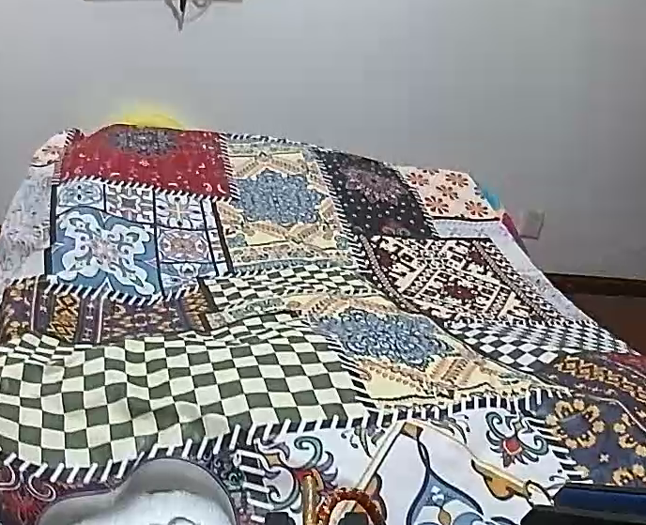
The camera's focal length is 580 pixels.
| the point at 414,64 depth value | 158 cm |
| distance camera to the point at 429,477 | 31 cm |
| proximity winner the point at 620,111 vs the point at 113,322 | the point at 113,322 |
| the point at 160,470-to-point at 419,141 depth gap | 143 cm |
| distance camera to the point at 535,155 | 180 cm |
